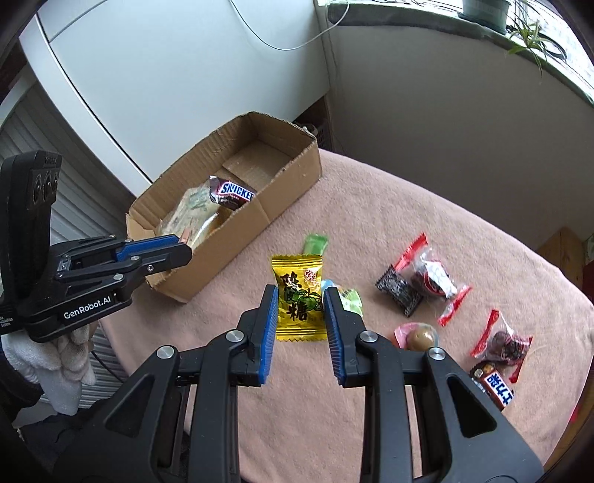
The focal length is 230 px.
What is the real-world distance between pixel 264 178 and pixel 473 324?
1.048 ft

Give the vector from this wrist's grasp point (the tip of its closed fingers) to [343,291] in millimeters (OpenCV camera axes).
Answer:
(44, 21, 94)

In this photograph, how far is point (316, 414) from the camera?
0.167 metres

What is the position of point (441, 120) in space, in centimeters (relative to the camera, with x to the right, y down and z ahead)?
(40.8, -32.5, 49.9)

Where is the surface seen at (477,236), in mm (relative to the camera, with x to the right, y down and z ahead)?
(215, 2, 213)

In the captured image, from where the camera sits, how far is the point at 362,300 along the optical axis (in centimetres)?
21.6

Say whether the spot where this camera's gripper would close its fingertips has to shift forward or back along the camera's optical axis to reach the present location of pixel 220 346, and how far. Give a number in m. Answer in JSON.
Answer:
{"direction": "back", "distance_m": 0.059}

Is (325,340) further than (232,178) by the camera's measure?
No

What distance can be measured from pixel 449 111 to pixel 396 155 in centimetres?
28.5

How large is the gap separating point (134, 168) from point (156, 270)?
291 millimetres

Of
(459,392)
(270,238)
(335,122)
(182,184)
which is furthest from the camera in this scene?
(335,122)

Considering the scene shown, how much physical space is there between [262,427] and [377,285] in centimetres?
18.6

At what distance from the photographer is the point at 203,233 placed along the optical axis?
247 mm

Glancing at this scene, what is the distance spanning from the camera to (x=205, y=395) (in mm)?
48

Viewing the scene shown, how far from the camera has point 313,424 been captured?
0.161m

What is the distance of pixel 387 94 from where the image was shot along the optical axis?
1.808ft

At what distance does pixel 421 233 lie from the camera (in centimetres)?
23.4

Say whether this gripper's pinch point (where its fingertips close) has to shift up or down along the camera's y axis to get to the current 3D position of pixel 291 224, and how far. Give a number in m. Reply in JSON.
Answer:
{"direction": "up", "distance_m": 0.049}

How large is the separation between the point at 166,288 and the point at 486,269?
354mm

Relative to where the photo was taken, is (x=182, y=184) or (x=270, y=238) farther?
(x=182, y=184)

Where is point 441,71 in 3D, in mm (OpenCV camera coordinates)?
(358, -410, 377)

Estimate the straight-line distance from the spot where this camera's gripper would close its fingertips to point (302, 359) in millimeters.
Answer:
109

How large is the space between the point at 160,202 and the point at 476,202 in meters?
0.908

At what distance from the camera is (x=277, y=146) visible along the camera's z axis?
1.115 feet

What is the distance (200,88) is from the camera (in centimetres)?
34.4

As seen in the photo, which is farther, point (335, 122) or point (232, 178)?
point (335, 122)

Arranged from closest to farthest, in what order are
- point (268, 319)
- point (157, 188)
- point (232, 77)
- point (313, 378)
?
point (268, 319) < point (313, 378) < point (157, 188) < point (232, 77)
